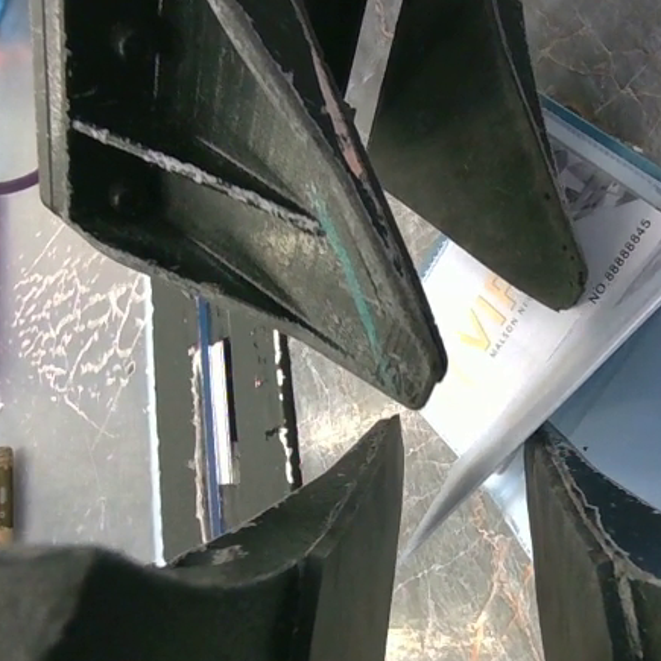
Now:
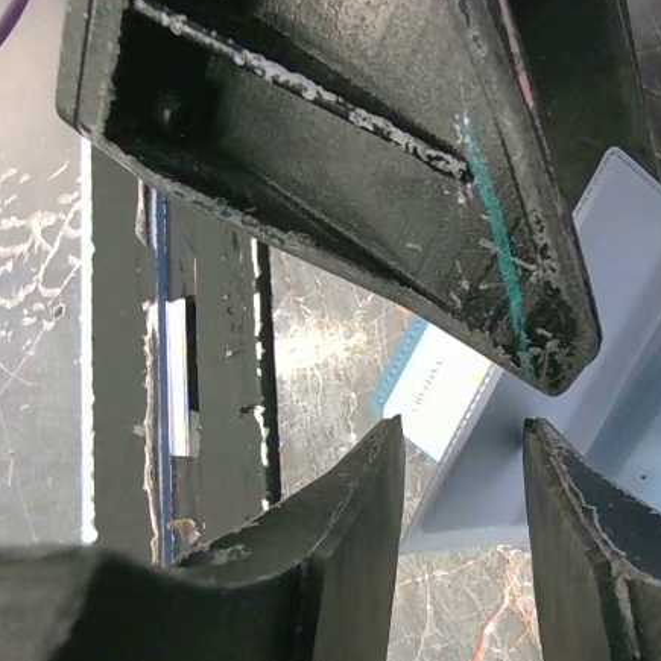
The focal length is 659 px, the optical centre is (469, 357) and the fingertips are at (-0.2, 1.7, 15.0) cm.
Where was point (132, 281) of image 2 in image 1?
[181, 331]
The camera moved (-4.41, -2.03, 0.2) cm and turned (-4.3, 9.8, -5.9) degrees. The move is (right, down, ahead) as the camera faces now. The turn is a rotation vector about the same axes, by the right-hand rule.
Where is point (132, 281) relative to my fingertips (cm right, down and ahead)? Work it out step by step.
Same point in image 1: (181, 331)
Lens distortion: small
Without the rotation = (181, 331) rotated by (4.3, -9.8, 5.9) degrees = (39, 237)
Disparity in x = 39 - 132 = -93 px
Pixels from centre = 39 - 469 = -430 px
Depth = (focal length * move right - pixels from centre * move ahead) / disparity = (659 * (-4.41) - (-430) * 0.2) / (-93) = (-2906.19 - (-86)) / (-93) = -2820.19 / (-93) = 30.3 cm
Right of the camera = (x - centre x) * depth / focal length = (132 - 469) * 30.3 / 659 = -15.5 cm
Down from the camera = (y - centre y) * depth / focal length = (281 - 357) * 30.3 / 659 = -3.5 cm
Offset = (right, down, depth) - fingertips = (-15.5, -3.5, 30.3) - (-0.2, 1.7, 15.0) = (-15.3, -5.2, 15.3) cm
Is that point where the fingertips would close? no
